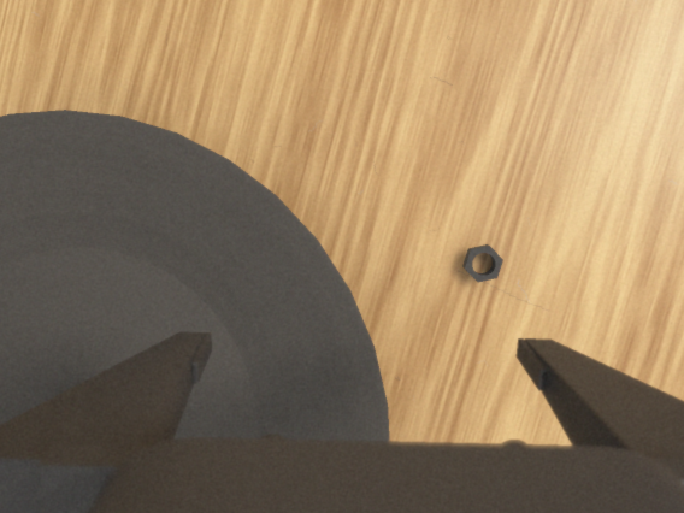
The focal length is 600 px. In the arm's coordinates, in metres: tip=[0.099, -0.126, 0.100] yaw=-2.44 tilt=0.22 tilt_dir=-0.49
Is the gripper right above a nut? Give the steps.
Nut: pixel (494, 267)
Where the gripper would land: (368, 289)
Gap right in the picture ≈ 0.048 m
Gap up in the picture ≈ 0.010 m
Picture right, in the arm's axes = (cos(yaw), sin(yaw)) = (cos(-2.44), sin(-2.44)) = (-0.764, -0.645)
Picture up, in the arm's axes = (-sin(yaw), cos(yaw)) = (0.645, -0.764)
Move = gap right · picture right + gap up · picture up = 0.048 · (-0.764, -0.645) + 0.010 · (0.645, -0.764) = (-0.030, -0.039) m
Target = tip + move = (0.099, -0.126) + (-0.030, -0.039) = (0.069, -0.165) m
Distance to move = √((-0.030)² + (-0.039)²) = 0.049 m
Lined up (within 0.02 m)? 0.049 ≥ 0.02, so no
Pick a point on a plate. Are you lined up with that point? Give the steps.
Plate: pixel (127, 271)
Where the gripper would land: (368, 289)
Gap right in the picture ≈ -0.099 m
Gap up in the picture ≈ 0.005 m
Picture right, in the arm's axes = (cos(yaw), sin(yaw)) = (cos(-2.44), sin(-2.44)) = (-0.764, -0.645)
Picture up, in the arm's axes = (-sin(yaw), cos(yaw)) = (0.645, -0.764)
Move = gap right · picture right + gap up · picture up = -0.099 · (-0.764, -0.645) + 0.005 · (0.645, -0.764) = (0.079, 0.060) m
Target = tip + move = (0.099, -0.126) + (0.079, 0.060) = (0.178, -0.066) m
Distance to move = √(0.079² + 0.060²) = 0.099 m
Lined up (within 0.02 m)? 0.099 ≥ 0.02, so no
